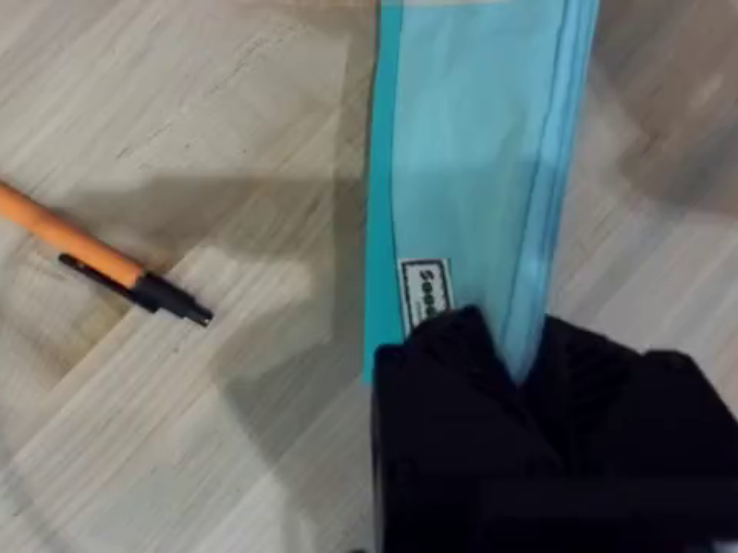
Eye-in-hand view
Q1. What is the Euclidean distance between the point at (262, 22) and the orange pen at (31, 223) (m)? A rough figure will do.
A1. 0.13 metres.

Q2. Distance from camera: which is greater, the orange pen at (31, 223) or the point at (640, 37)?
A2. The point at (640, 37).

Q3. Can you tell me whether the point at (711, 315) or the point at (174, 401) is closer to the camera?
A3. The point at (174, 401).

